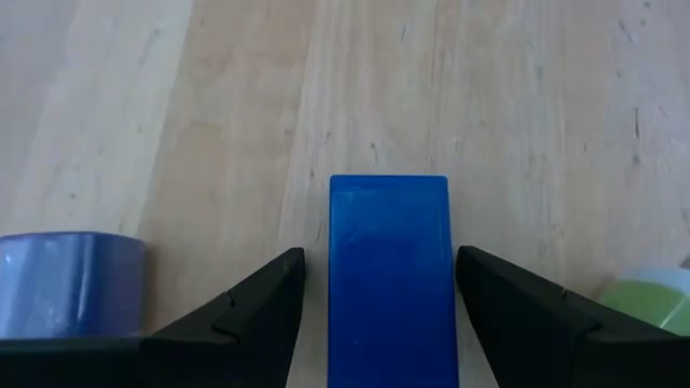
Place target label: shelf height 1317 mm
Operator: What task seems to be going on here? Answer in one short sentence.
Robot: The gripper seems to be grasping or lining up to pick up a blue block.
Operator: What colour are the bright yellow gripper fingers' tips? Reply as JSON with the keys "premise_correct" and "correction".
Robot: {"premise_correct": false, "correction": "The gripper fingers are black, not yellow."}
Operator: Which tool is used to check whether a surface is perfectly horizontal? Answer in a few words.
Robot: A spirit level
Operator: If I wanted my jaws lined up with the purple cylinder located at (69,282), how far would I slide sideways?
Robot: 8 cm to the left
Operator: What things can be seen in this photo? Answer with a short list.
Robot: Black gripper fingers, blue block, shiny purple-blue rounded object, green and white object, wooden surface
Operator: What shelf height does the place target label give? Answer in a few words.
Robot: 1317 mm
